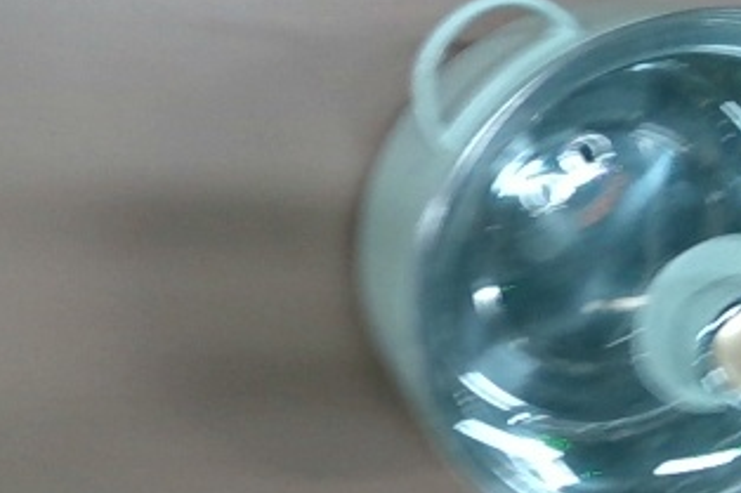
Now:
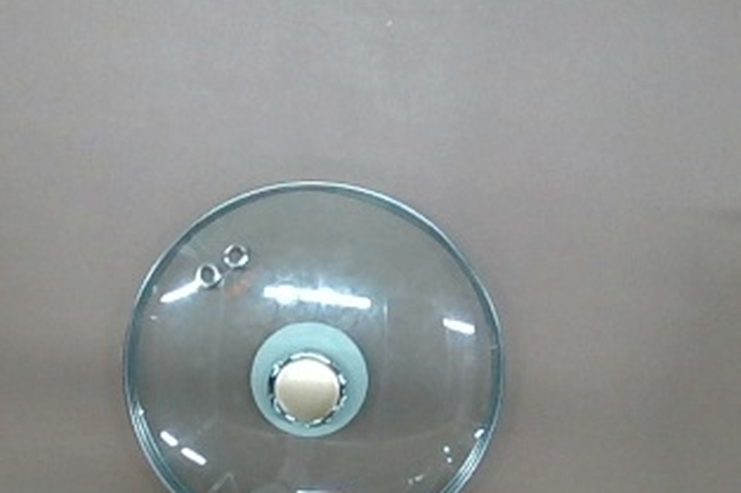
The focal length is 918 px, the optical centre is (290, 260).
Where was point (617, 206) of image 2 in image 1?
[72, 10]
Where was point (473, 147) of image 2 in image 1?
out of view
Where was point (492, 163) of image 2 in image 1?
out of view
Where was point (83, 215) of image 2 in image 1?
out of view
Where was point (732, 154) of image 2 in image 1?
out of view
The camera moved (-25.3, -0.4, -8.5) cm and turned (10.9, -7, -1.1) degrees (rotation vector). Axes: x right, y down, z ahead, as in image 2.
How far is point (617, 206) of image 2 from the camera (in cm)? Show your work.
Same point in image 1: (72, 10)
Lens distortion: small
Corrected for the turn = (72, 10) rotated by (-10.9, 7, 1.1) degrees = (196, 191)
Parallax in x = 196 - 617 = -421 px
Pixels from centre = 196 - 290 = -94 px
Depth = (focal length · move right - pixels from centre · move ahead) / parallax = (918 · (-25.3) - (-94) · (-8.5)) / (-421) = (-23225.4 - 799) / (-421) = -24024.4 / (-421) = 57.1 cm
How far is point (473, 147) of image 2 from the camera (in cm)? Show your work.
Same point in image 1: out of view, so can't triangulate
Depth by eye ≈ 56.9 cm
